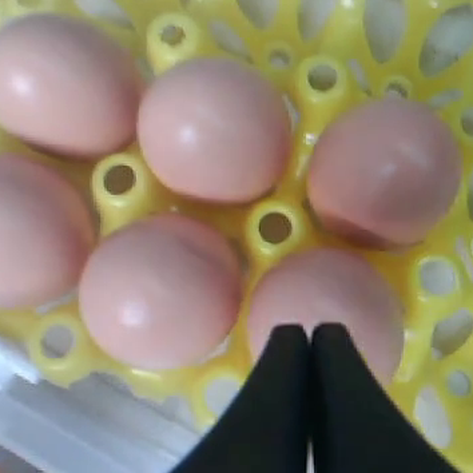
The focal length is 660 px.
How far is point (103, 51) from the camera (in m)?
0.185
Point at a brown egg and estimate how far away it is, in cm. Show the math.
Location: (215, 126)
Endpoints: (138, 130), (290, 130)
Size in the image = 290 - 138 = 152 px
Actual size ≈ 4.2 cm
Depth = focal length × actual size / size in the image = 660 × 4.2 / 152 = 18.2 cm
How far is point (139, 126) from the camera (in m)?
0.179
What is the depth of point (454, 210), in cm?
19.3
